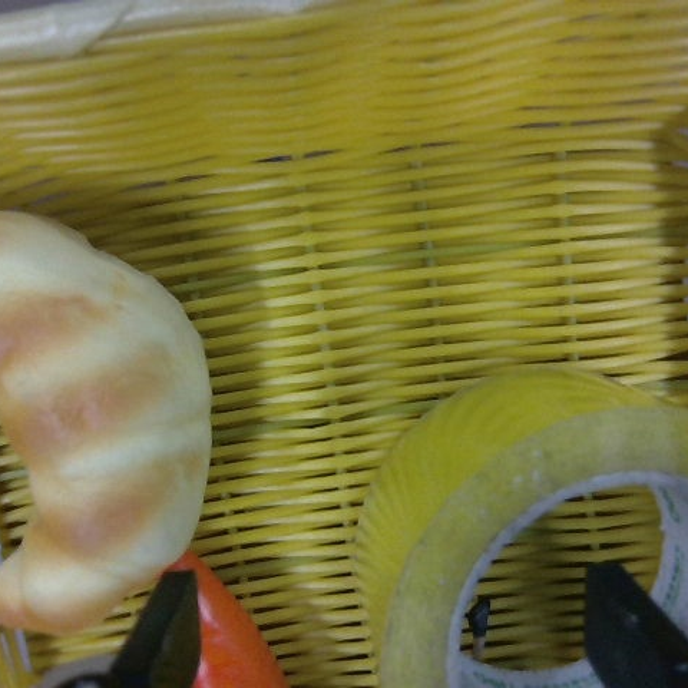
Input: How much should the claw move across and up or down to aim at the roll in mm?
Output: To point right at the roll, I need to shift 28 millimetres right and 40 millimetres up.
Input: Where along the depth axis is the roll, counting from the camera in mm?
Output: In camera coordinates, the roll has a depth of 141 millimetres.
